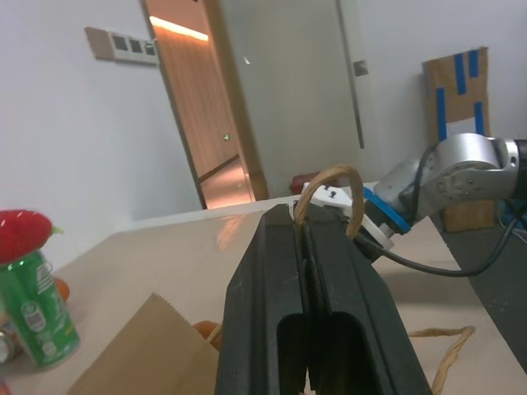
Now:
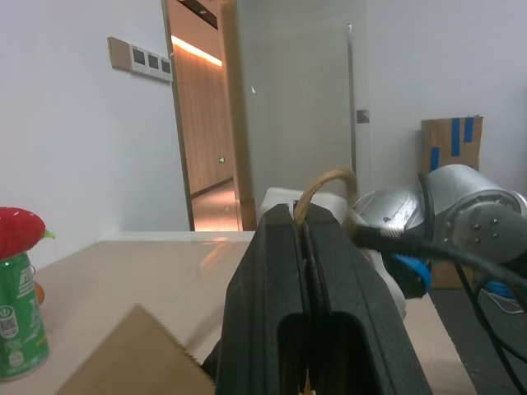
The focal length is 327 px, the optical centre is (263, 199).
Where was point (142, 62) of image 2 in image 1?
[125, 48]
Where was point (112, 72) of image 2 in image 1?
[95, 62]
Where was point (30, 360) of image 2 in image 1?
[63, 349]
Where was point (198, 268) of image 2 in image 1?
[211, 244]
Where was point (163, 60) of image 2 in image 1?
[145, 43]
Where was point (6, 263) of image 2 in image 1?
[21, 263]
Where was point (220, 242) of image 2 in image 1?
[234, 216]
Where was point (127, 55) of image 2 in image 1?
[107, 43]
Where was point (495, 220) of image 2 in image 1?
moved
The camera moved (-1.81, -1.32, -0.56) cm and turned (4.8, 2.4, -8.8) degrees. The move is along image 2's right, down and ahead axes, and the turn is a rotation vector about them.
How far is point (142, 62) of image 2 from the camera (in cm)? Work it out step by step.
Same point in image 1: (125, 48)
Lens distortion: small
With the camera's turn undone = (125, 48) rotated by (-4.8, -2.4, 8.8) degrees = (136, 58)
Parallax in x = 136 - 142 = -6 px, too small to triangulate
Estimated depth ≈ 107.5 cm
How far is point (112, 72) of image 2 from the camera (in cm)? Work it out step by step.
Same point in image 1: (95, 62)
Lens distortion: small
With the camera's turn undone = (95, 62) rotated by (-4.8, -2.4, 8.8) degrees = (104, 66)
Parallax in x = 104 - 112 = -8 px, too small to triangulate
Estimated depth ≈ 93.6 cm
